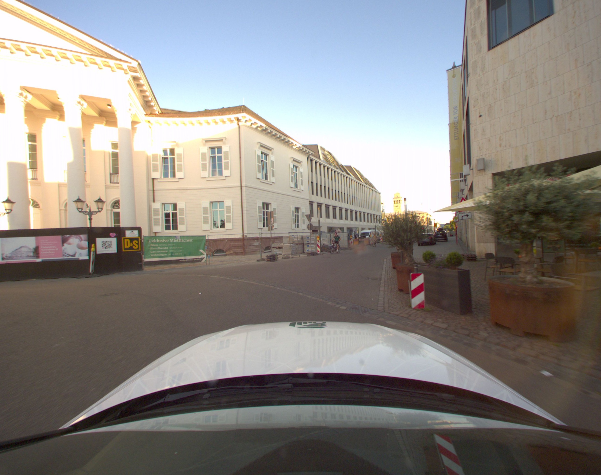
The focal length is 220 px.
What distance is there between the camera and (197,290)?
672 centimetres

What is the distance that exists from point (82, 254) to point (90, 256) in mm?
332

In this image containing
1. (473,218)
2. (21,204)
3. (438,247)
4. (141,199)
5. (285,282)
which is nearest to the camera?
(473,218)

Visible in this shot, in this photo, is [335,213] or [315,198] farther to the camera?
[335,213]

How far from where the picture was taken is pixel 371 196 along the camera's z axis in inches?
2203

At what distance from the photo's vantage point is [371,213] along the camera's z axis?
184 feet

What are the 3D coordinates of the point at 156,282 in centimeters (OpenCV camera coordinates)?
(-548, 170, 831)

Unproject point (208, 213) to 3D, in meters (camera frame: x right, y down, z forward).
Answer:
(-9.21, -2.12, 21.59)

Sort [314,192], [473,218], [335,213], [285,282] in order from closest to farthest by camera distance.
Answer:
[473,218] < [285,282] < [314,192] < [335,213]

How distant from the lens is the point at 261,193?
76.2 ft

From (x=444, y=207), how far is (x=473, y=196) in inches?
183

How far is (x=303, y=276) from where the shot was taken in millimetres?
9073

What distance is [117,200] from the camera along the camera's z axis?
64.9ft

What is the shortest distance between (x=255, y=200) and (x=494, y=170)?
18.1 m

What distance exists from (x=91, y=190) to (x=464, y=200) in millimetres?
27095

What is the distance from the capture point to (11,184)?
14.7 metres

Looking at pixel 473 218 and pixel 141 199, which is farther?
pixel 141 199

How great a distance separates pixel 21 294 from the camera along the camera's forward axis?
7.07m

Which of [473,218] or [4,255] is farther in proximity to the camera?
[4,255]

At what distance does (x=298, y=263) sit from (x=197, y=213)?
13682 millimetres

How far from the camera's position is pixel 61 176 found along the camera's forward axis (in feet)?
60.4

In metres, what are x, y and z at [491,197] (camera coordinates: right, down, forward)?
(3.09, -0.63, 3.72)

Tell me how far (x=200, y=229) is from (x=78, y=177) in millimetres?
8954
